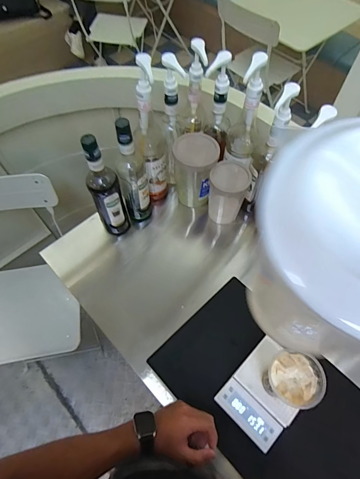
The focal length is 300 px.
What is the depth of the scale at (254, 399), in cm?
61.4
